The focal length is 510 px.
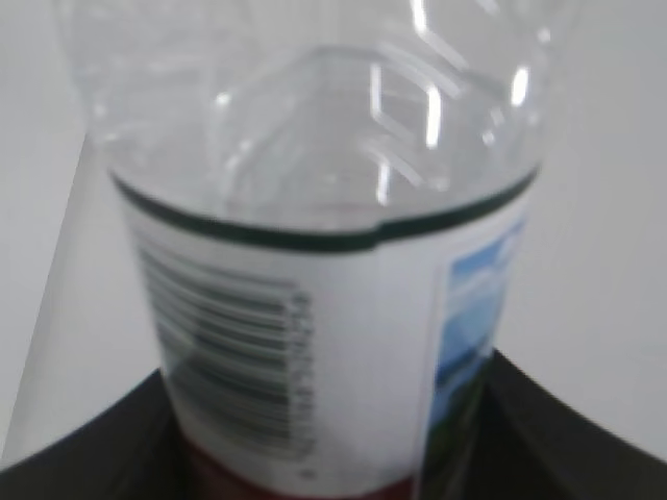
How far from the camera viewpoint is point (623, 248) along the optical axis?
25.1cm

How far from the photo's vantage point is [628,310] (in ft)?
0.81

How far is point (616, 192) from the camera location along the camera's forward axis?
0.26 metres

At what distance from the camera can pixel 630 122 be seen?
261mm

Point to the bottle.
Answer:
(314,314)

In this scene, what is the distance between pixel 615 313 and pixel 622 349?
17 mm

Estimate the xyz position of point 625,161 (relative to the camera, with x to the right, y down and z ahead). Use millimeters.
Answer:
(145, -35, 258)

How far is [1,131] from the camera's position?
27.4cm

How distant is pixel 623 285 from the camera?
0.25m

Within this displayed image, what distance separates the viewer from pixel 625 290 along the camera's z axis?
0.813ft

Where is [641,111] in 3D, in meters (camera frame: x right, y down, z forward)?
(0.155, -0.060, 0.261)

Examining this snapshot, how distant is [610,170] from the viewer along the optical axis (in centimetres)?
25.9
